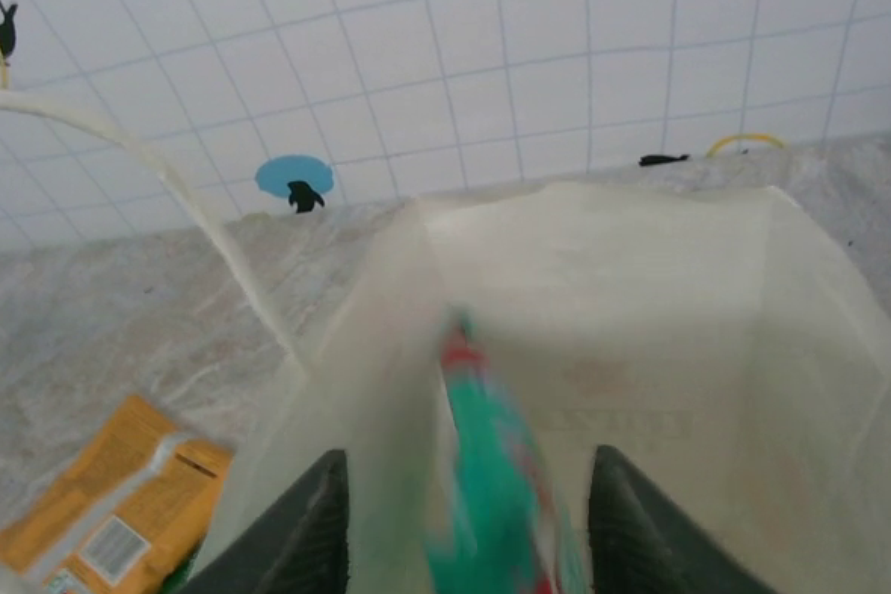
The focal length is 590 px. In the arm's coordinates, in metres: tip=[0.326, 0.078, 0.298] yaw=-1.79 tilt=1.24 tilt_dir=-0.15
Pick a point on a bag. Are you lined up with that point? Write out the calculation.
Bag: pixel (650, 284)
Where the gripper would land if it went straight down: below the image
Gap right in the image ≈ 0.049 m
Gap up in the image ≈ 0.100 m
Image right, in the arm's axes = (cos(yaw), sin(yaw)) = (cos(-1.79), sin(-1.79)) = (-0.217, -0.976)
Image up, in the arm's axes = (-sin(yaw), cos(yaw)) = (0.976, -0.217)
Move = gap right × image right + gap up × image up = 0.049 × (-0.217, -0.976) + 0.100 × (0.976, -0.217) = (0.087, -0.070) m
Target = tip + move = (0.326, 0.078) + (0.087, -0.070) = (0.413, 0.008) m
Distance to move = √(0.087² + (-0.070)²) = 0.112 m
Lined up (within 0.02 m)? 0.112 ≥ 0.02, so no
